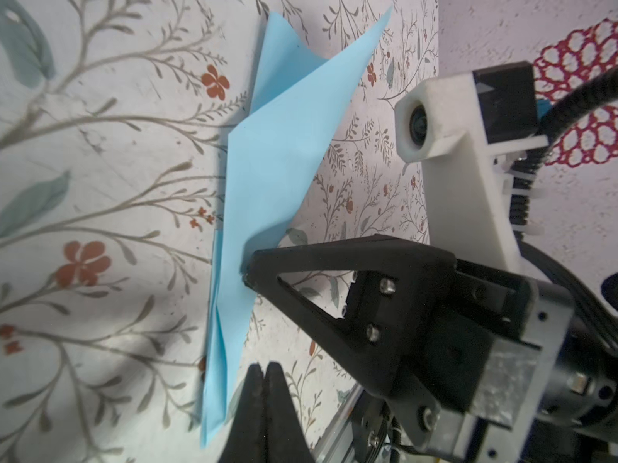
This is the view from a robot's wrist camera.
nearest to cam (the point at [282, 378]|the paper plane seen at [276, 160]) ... the point at [282, 378]
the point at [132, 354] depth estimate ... 8.8cm
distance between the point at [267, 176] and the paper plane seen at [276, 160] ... 0.9cm
